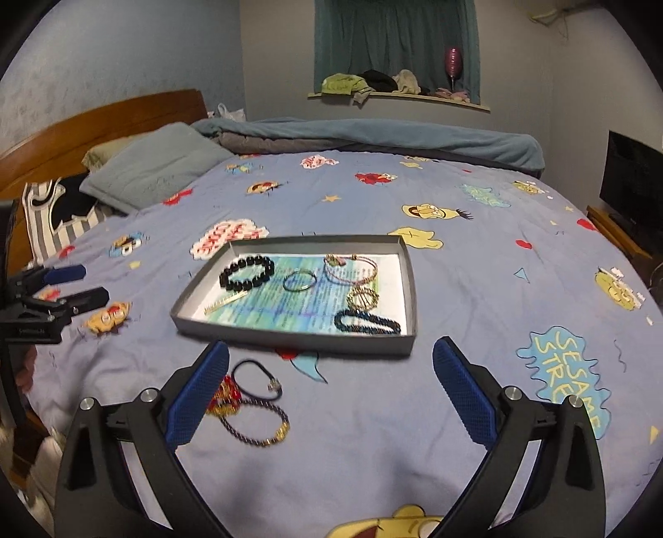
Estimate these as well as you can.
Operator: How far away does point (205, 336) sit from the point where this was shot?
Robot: 27.8 cm
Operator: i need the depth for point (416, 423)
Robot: 18.0 cm
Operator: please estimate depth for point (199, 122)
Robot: 121.2 cm
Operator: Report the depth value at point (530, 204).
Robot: 55.0 cm
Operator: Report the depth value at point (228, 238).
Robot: 47.9 cm
